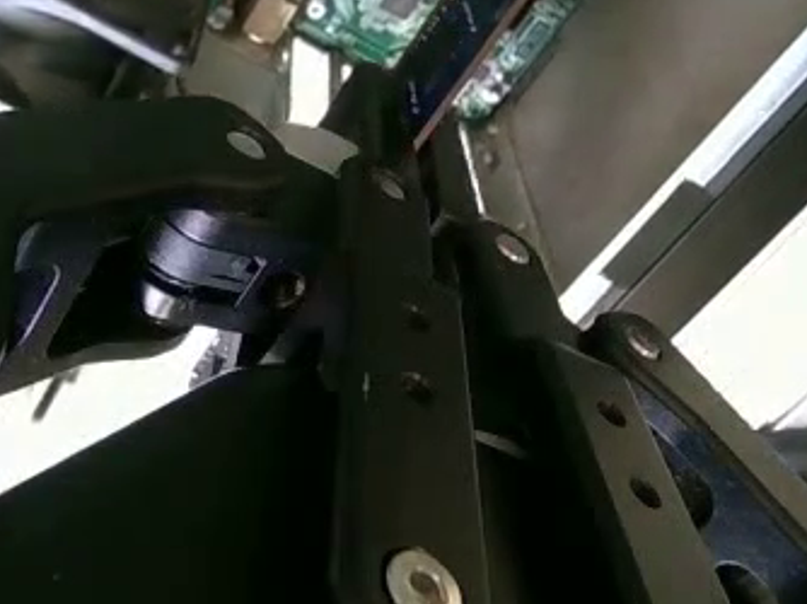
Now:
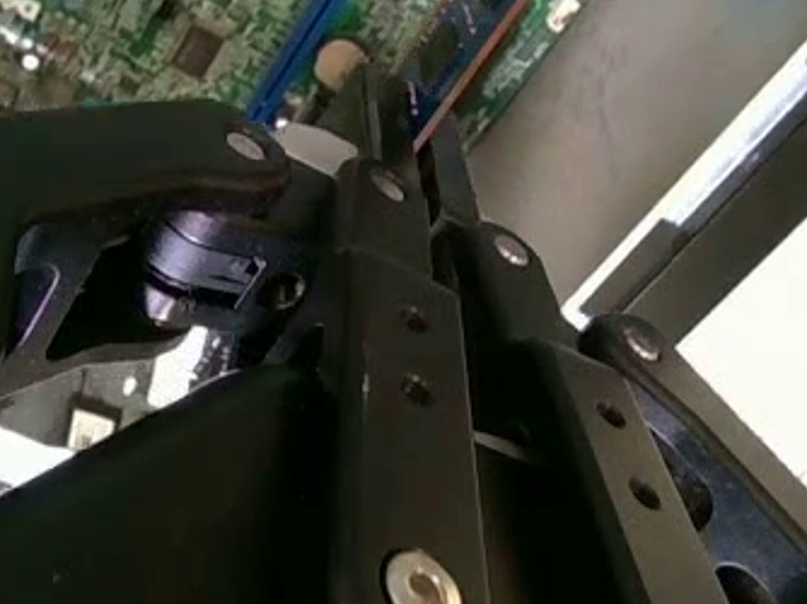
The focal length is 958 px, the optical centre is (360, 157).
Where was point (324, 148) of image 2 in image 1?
moved
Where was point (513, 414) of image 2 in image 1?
on the gripper
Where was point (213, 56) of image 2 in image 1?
out of view
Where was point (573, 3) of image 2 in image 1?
out of view
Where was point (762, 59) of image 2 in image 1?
out of view
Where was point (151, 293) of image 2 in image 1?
on the gripper
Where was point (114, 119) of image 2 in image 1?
on the gripper
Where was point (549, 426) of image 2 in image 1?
on the gripper
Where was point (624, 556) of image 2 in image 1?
on the gripper
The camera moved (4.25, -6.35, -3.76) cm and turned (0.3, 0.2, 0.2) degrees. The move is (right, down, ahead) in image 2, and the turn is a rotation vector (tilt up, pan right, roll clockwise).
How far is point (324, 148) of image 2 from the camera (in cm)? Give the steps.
Same point in image 1: it moved, so can't triangulate
Depth ≈ 13.3 cm
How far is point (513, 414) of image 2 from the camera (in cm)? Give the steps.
Same point in image 1: it moves with the camera, so can't triangulate
Depth ≈ 9.6 cm
